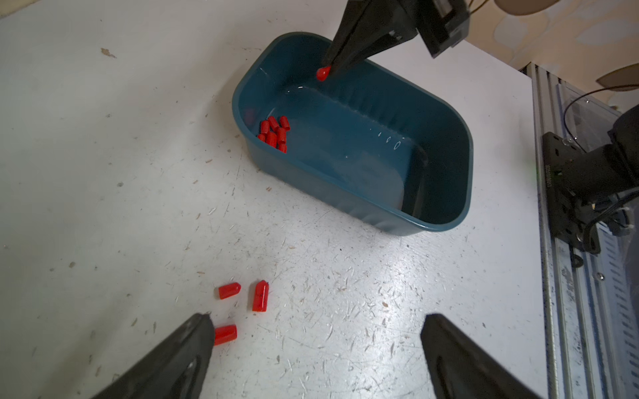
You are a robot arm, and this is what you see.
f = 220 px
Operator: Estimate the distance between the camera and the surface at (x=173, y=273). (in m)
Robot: 0.193 metres
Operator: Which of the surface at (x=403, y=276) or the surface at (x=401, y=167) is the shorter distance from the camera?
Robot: The surface at (x=403, y=276)
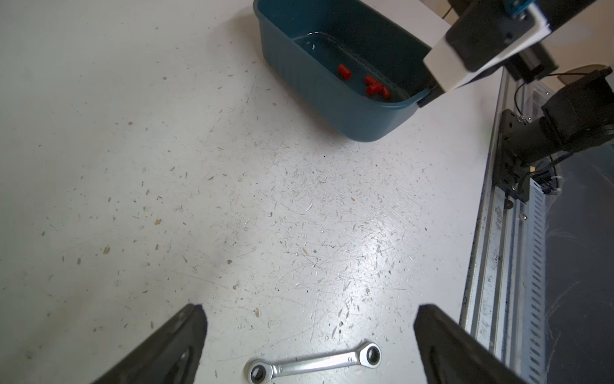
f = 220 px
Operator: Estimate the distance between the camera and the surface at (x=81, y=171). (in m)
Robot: 0.225 metres
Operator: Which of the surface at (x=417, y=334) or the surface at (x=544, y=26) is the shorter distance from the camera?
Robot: The surface at (x=417, y=334)
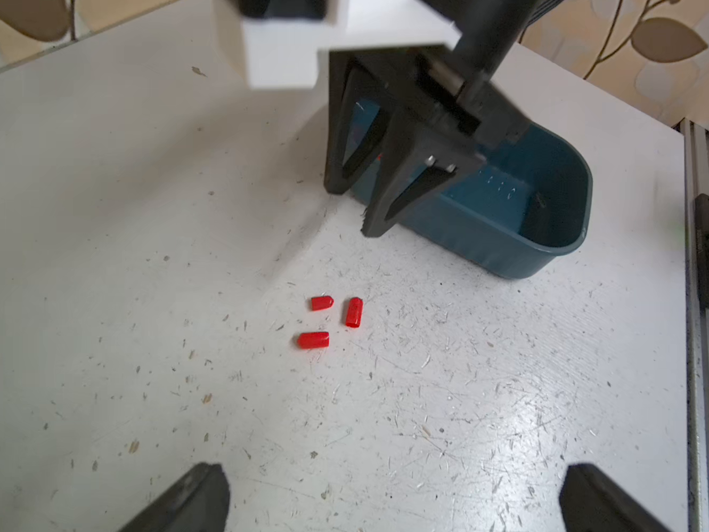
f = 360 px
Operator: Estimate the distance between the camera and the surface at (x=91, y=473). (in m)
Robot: 0.224 metres
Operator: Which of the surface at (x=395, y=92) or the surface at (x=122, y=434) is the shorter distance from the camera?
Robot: The surface at (x=395, y=92)
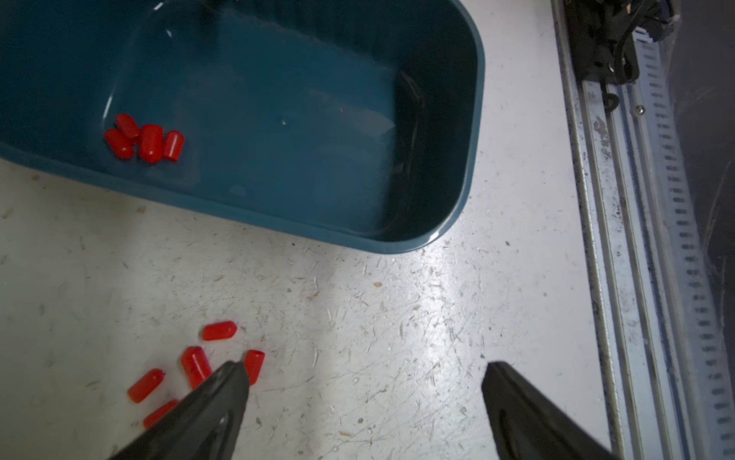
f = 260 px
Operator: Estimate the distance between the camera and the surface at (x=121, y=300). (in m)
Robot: 0.158 metres
